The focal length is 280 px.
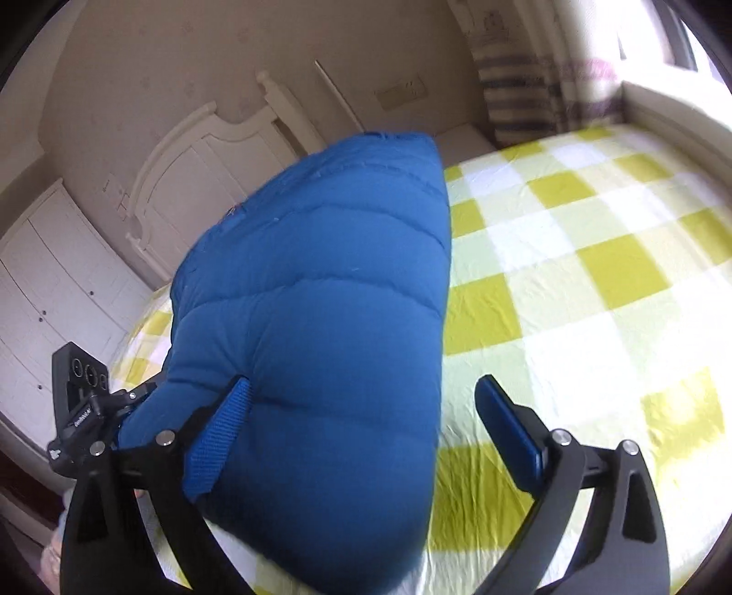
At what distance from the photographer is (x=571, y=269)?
0.568ft

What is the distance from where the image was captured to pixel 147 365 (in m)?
0.436

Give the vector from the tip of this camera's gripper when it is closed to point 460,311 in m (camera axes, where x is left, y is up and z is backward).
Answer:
(-0.072, 0.031, -0.079)

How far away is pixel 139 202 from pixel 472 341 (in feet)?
5.912

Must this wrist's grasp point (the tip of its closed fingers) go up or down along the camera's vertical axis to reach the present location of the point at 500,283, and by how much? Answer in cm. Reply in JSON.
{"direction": "up", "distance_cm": 5.2}

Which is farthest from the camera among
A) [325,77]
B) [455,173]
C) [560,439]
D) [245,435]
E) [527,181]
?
[325,77]

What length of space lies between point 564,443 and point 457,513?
9.0 centimetres

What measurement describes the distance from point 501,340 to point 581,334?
0.057 m

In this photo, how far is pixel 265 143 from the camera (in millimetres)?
938

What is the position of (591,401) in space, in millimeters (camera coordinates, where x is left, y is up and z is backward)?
(-128, -55, -114)

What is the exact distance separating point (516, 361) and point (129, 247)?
2.194m

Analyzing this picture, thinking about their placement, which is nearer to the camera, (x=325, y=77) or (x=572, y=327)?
(x=572, y=327)

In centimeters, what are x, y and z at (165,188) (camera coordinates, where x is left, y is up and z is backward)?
(102.9, 59.3, -110.3)

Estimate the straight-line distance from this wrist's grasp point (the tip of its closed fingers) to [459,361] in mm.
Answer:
82

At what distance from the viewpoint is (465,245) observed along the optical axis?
0.252 m

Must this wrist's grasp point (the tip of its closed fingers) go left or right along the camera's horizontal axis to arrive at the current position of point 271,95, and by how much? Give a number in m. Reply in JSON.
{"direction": "left", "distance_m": 0.342}

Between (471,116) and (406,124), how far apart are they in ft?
0.778

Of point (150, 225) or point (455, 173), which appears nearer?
point (455, 173)

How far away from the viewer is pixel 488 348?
0.575 ft

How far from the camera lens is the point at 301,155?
968 millimetres

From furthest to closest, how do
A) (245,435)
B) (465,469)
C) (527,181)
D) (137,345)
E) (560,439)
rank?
1. (137,345)
2. (527,181)
3. (465,469)
4. (245,435)
5. (560,439)

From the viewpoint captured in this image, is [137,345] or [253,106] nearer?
[137,345]

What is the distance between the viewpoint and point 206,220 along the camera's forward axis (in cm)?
123.2

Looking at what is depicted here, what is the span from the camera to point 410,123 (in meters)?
0.843

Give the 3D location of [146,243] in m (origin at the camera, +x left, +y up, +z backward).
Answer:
(1.407, 0.385, -1.390)

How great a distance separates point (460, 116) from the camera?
78.7cm

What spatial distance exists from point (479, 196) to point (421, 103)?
74.9 centimetres
